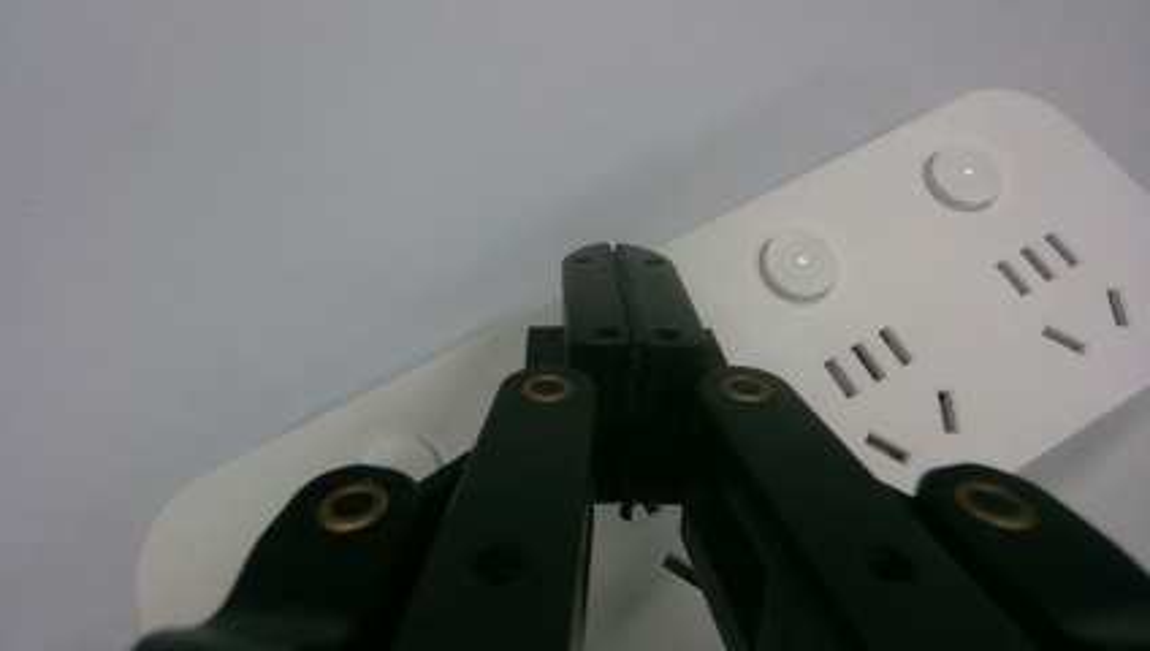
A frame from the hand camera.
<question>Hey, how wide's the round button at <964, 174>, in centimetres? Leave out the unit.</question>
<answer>1.5</answer>
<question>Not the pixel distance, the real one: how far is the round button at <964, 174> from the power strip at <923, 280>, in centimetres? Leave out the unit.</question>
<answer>2.6</answer>
